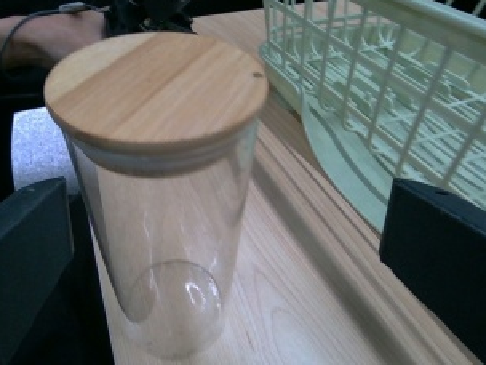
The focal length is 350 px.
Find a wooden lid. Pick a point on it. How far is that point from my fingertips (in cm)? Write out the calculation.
Where the fingertips would meet: at (221, 192), depth: about 11.2 cm
Wooden lid: at (155, 90), depth: about 10.2 cm
Ahead = object depth - fingertip depth = 10.2 - 11.2 = -1.0 cm
Right of the fingertips: about -2.0 cm
Down from the fingertips: about -3.1 cm
Distance = sqrt(ahead^2 + right^2 + down^2) = sqrt((-1.0)^2 + (-2.0)^2 + (-3.1)^2) = 3.8 cm
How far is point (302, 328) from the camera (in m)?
0.204
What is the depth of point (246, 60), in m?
0.116
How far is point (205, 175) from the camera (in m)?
0.099
